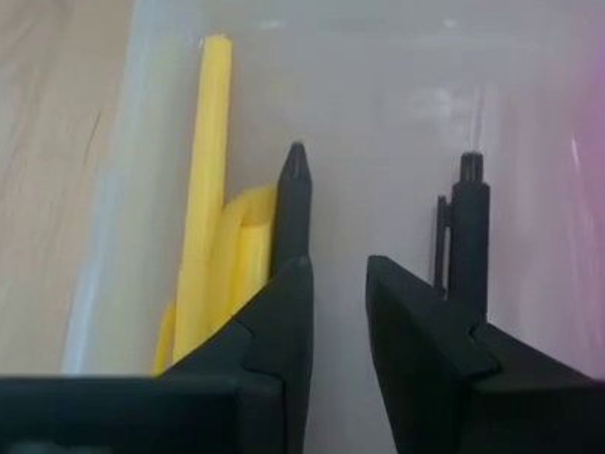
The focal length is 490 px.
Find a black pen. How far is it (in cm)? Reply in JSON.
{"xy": [468, 226], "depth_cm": 14.0}
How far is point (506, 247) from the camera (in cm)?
14.3
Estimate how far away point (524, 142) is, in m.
0.153
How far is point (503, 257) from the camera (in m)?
0.142
